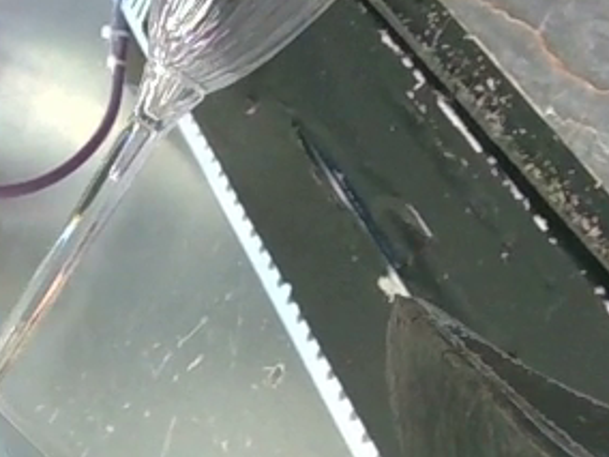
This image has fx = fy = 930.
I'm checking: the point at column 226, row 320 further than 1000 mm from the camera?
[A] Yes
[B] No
B
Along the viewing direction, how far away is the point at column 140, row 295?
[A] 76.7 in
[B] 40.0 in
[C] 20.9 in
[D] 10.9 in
C
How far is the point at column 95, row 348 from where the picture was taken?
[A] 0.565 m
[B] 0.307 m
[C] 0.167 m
A
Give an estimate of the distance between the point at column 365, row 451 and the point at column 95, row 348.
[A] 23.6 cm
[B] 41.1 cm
A
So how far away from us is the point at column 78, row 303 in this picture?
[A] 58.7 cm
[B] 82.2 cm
A
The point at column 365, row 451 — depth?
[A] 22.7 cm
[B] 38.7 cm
B
